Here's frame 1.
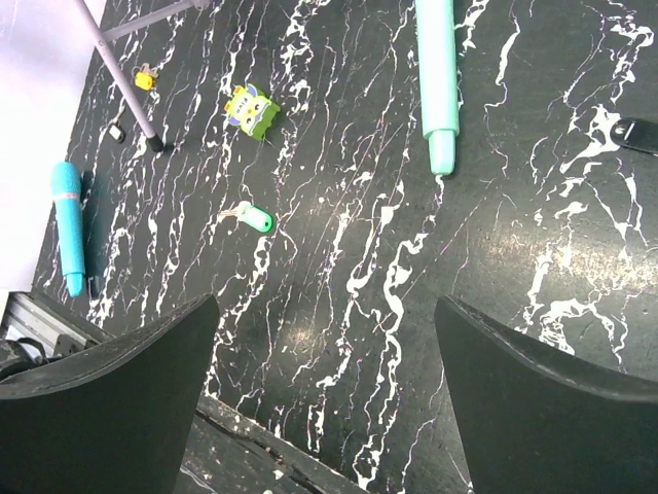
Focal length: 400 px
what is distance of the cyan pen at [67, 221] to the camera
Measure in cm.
The cyan pen at [67, 221] sits about 66.4 cm away.
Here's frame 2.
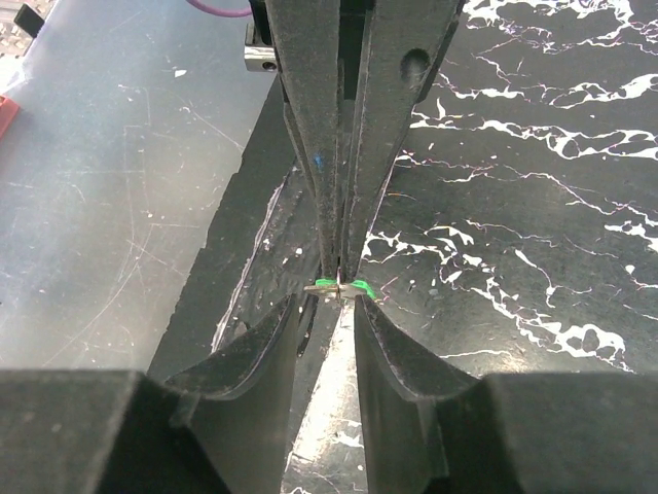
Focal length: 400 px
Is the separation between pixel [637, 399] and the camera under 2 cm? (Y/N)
N
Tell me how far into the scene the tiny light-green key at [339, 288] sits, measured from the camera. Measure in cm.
That's 15.4 cm.
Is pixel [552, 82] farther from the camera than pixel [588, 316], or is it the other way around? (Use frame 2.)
Pixel [552, 82], I'd say.
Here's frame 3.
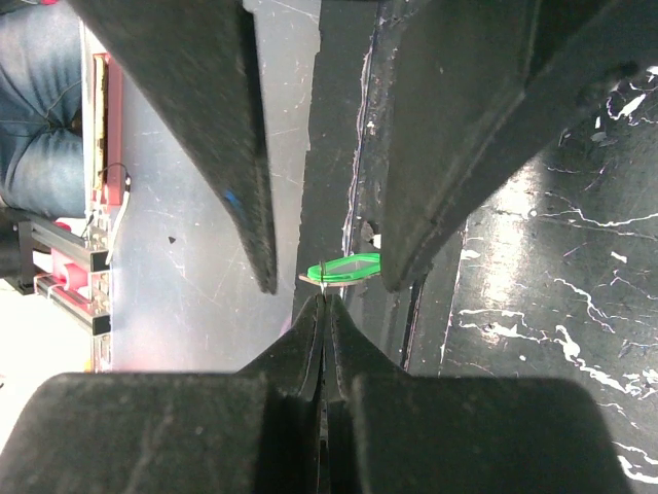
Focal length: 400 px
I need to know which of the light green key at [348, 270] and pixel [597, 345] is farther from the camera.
Pixel [597, 345] sits farther back.
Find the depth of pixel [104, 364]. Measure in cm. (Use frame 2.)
It's 37.6 cm away.
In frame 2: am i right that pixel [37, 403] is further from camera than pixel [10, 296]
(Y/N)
N
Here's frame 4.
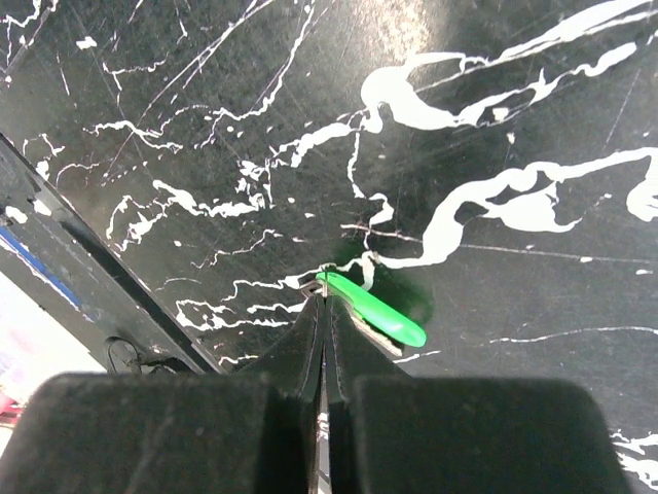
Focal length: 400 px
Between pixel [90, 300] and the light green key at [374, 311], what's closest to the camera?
The nearer one is the light green key at [374, 311].
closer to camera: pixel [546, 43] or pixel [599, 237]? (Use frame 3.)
Pixel [546, 43], it seems.
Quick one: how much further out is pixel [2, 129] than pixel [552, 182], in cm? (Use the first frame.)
38.2 cm more distance.
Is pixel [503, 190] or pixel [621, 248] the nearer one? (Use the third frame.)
Pixel [621, 248] is closer.
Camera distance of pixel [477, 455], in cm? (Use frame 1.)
I'd estimate 10.9 cm.
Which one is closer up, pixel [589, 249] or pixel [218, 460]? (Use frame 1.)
The nearer one is pixel [589, 249].
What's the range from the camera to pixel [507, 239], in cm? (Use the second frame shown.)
The depth is 32.2 cm.
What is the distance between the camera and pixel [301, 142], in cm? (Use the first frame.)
Roughly 46.5 cm.
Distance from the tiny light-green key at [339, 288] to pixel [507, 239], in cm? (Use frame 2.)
Around 22.0 cm, point to point.
